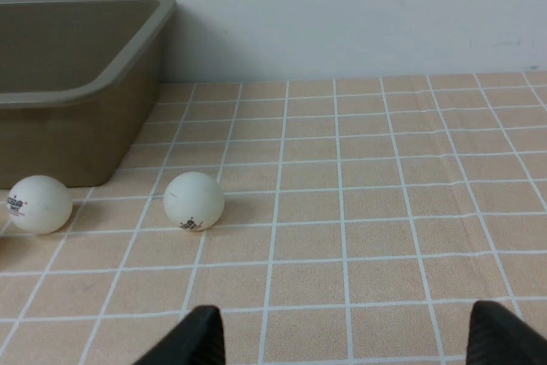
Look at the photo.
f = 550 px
[request] What is the Euclidean distance between the box at [47, 135] and the ball at [193, 201]?
[reply] 4.6 in
[request] gripper aperture needed for the ball at [193, 201]?
[reply] 1.6 in
[request] If I'm looking through this camera, how far away is the box at [47, 135]?
[reply] 15.1 in
[request] Give the depth of the ball at [193, 201] relative to the camera.
[reply] 14.2 in
